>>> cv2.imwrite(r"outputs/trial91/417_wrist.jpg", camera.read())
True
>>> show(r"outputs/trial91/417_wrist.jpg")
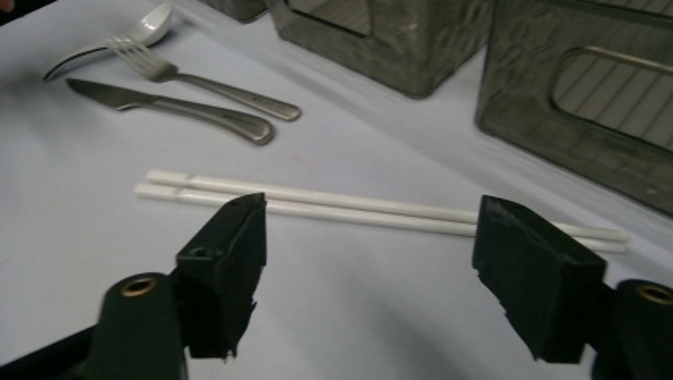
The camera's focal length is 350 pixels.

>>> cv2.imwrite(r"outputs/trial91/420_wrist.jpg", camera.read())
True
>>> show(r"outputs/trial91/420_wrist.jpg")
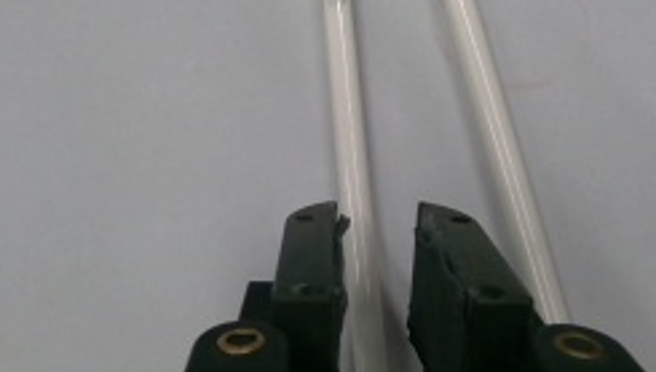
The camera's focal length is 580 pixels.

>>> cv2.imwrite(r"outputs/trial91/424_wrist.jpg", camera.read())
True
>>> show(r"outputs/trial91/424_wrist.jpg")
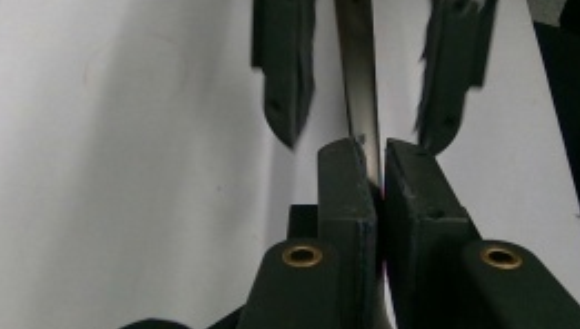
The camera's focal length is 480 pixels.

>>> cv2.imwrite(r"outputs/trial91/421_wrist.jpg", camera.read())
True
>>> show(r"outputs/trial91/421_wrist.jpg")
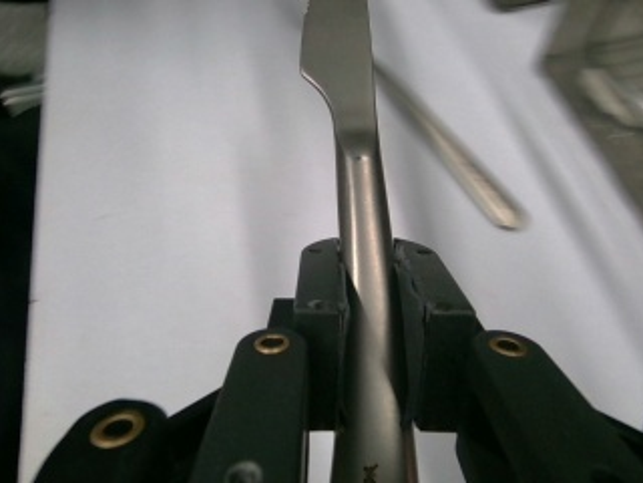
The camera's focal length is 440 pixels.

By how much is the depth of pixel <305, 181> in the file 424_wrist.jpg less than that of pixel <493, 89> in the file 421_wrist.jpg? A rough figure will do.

2 in

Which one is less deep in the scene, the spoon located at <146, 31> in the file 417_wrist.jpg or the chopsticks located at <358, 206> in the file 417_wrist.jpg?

the chopsticks

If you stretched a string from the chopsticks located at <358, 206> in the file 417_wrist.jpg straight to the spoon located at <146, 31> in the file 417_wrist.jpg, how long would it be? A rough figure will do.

~11 in

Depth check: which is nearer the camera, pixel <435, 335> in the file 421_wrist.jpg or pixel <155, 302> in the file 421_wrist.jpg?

pixel <435, 335> in the file 421_wrist.jpg

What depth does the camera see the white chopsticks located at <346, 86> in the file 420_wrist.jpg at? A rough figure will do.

~6 in

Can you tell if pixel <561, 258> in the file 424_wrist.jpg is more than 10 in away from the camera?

nope

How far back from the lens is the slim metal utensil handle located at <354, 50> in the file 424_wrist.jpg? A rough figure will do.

~5 in

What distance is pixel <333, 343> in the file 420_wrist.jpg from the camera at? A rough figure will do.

~3 in

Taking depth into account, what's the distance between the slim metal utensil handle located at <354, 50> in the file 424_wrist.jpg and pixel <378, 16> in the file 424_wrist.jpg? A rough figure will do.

~3 in

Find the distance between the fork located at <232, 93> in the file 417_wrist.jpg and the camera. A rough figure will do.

~10 in

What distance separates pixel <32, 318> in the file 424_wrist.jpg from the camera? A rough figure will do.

~6 in

